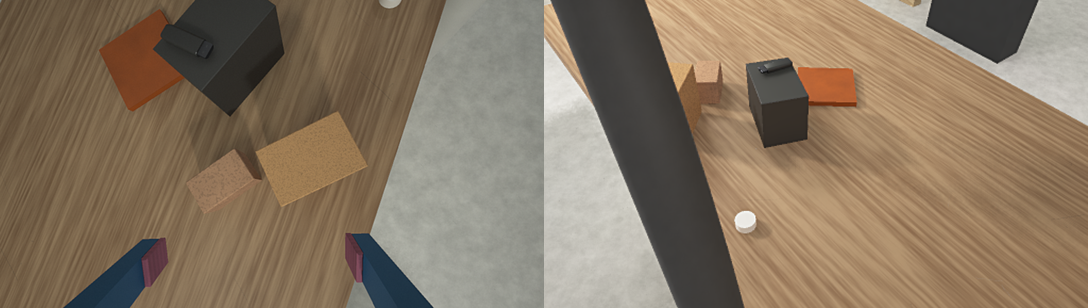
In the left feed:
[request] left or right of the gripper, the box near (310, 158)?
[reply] Right
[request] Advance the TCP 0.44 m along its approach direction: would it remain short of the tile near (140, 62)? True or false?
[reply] False
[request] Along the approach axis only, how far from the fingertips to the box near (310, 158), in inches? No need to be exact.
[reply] 4 in
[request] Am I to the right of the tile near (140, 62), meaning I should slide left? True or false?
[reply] True
